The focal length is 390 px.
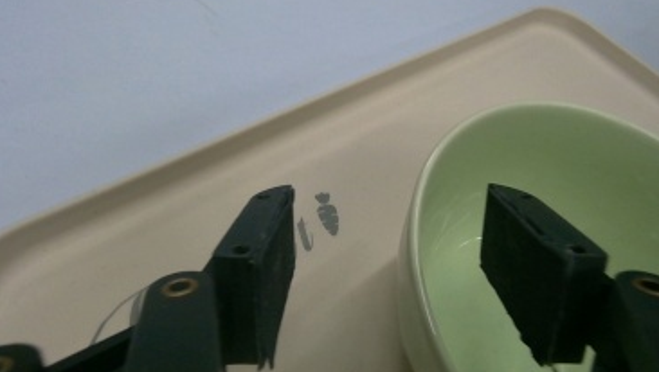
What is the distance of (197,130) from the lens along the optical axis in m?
0.177

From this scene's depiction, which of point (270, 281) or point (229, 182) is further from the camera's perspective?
point (229, 182)

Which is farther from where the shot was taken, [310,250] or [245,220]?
[310,250]

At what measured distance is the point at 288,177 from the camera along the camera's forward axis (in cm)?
16.9

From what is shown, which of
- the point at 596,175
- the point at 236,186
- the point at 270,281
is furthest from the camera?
the point at 236,186

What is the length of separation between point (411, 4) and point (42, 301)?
0.259 metres

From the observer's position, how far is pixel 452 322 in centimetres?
14.7

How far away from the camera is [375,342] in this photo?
138 millimetres

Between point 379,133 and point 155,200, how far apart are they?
0.104 m

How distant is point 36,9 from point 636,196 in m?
0.274

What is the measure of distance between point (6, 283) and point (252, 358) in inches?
4.05

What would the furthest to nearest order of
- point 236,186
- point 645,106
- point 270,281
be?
point 645,106 → point 236,186 → point 270,281

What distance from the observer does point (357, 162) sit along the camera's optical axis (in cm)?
18.0

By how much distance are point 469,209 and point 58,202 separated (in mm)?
158

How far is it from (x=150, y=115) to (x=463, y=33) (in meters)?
0.202

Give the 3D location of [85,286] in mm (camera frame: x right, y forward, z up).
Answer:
(-80, 132, -33)

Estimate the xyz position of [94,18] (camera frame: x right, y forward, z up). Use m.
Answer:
(-0.118, 0.204, 0.085)

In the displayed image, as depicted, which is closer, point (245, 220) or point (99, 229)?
point (245, 220)

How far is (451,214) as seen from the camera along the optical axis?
152 mm

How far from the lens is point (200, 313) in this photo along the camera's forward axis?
6.2 centimetres

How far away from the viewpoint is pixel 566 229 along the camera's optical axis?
0.075 m

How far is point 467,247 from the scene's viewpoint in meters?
0.166

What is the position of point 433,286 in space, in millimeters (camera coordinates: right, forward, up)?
(42, 154, -40)
